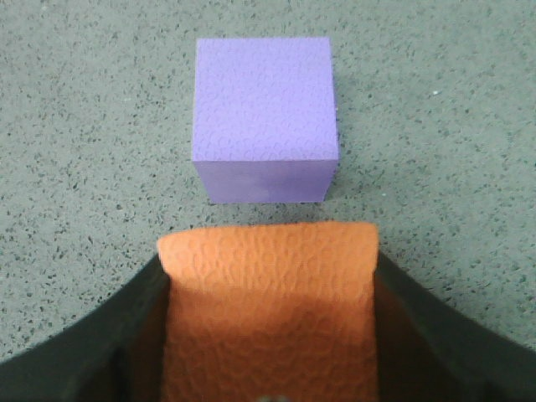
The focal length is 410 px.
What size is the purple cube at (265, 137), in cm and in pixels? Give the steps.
Actual span ~ 8.0 cm
Edges: (265, 38), (265, 202)
Span in pixels = 202 - 38 = 164 px
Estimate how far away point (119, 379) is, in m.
0.072
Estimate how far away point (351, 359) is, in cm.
9.6
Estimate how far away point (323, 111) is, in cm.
17.3
